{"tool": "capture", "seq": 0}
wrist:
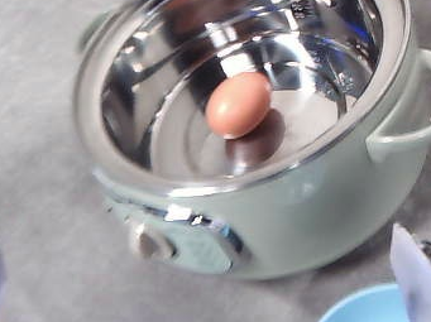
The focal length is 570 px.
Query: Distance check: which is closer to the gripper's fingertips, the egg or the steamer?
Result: The steamer.
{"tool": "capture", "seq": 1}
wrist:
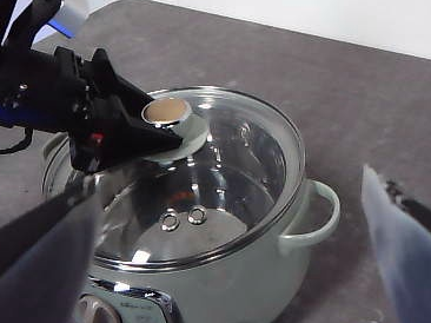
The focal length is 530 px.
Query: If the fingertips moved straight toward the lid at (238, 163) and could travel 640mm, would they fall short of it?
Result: No.
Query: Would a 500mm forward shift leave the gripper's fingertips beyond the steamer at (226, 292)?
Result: Yes.
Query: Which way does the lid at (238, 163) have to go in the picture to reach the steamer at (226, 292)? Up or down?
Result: Down.
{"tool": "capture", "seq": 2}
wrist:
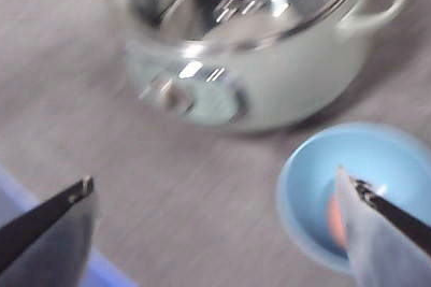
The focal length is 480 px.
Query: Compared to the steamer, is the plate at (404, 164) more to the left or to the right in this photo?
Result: Right.
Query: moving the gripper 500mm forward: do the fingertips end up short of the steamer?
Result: No.
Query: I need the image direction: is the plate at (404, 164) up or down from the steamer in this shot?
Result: Down.
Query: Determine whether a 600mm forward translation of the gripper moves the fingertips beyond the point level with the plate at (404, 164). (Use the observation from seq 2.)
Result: Yes.
